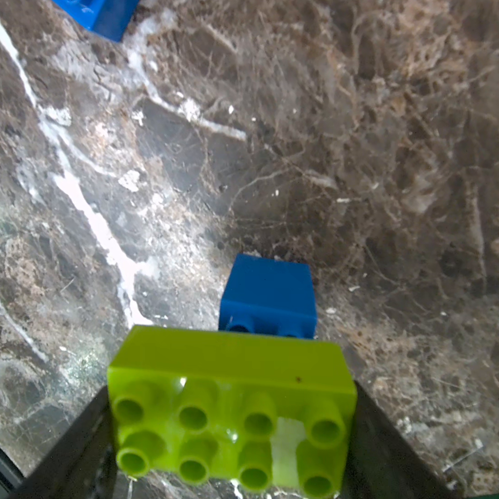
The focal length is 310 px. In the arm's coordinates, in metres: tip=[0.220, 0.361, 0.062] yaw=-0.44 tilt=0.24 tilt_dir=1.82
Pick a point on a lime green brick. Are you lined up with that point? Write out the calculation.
Lime green brick: at (232, 405)
Spot straight below the gripper: (231, 399)
Offset right in the picture: about 0.003 m
Offset up in the picture: about 0.016 m
Picture right, in the arm's axes = (cos(yaw), sin(yaw)) = (cos(-0.44), sin(-0.44)) = (0.905, -0.426)
Picture up, in the arm's axes = (-sin(yaw), cos(yaw)) = (0.426, 0.905)
Move = offset right * picture right + offset up * picture up = 0.003 * (0.905, -0.426) + 0.016 * (0.426, 0.905) = (0.010, 0.013) m
New position = tip + move = (0.220, 0.361) + (0.010, 0.013) = (0.230, 0.374) m
Distance to move = sqrt(0.010^2 + 0.013^2) = 0.016 m
Lined up (within 0.02 m)? 0.016 < 0.02, so yes
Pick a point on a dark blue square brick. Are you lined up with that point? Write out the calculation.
Dark blue square brick: at (268, 298)
Spot straight below the gripper: (231, 399)
Offset right in the picture: about 0.010 m
Offset up in the picture: about 0.023 m
Picture right, in the arm's axes = (cos(yaw), sin(yaw)) = (cos(-0.44), sin(-0.44)) = (0.905, -0.426)
Picture up, in the arm's axes = (-sin(yaw), cos(yaw)) = (0.426, 0.905)
Move = offset right * picture right + offset up * picture up = 0.010 * (0.905, -0.426) + 0.023 * (0.426, 0.905) = (0.019, 0.017) m
New position = tip + move = (0.220, 0.361) + (0.019, 0.017) = (0.239, 0.378) m
Distance to move = sqrt(0.019^2 + 0.017^2) = 0.025 m
Lined up (within 0.02 m)? 0.025 >= 0.02, so no
